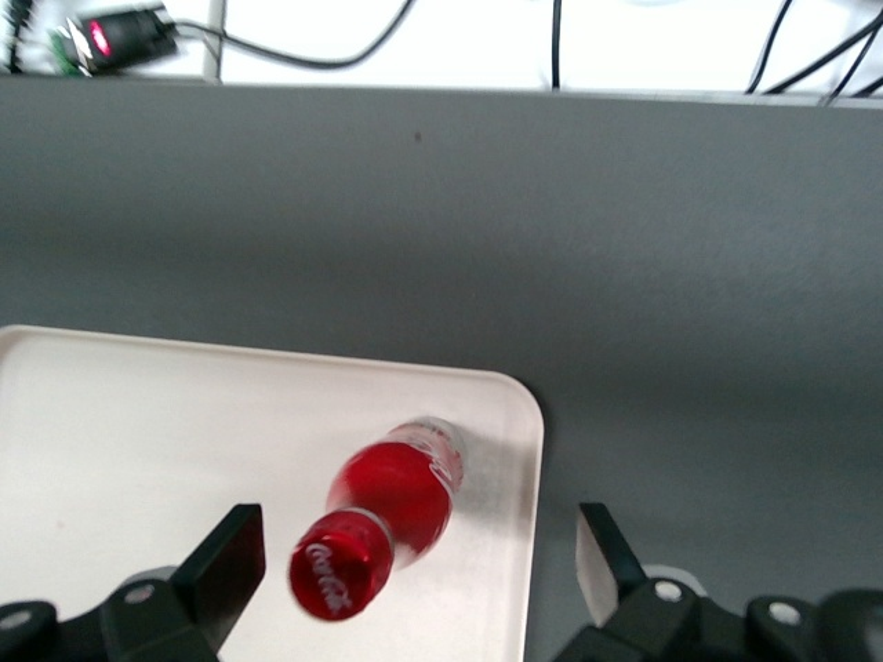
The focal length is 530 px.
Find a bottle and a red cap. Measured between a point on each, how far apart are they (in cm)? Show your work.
Bottle: pixel (391, 497), depth ≈ 20.7 cm
Red cap: pixel (341, 562), depth ≈ 15.5 cm
Offset in the image plane ≈ 0.9 cm
Depth offset = 20.7 - 15.5 = 5.2 cm
Straight-line distance = √(offset in the image plane² + depth offset²) = √(0.9² + 5.2²) = 5.3 cm
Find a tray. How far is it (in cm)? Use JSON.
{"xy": [135, 437], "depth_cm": 35.2}
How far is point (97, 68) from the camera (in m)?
0.37
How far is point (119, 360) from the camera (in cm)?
35.7
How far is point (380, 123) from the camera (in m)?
0.35
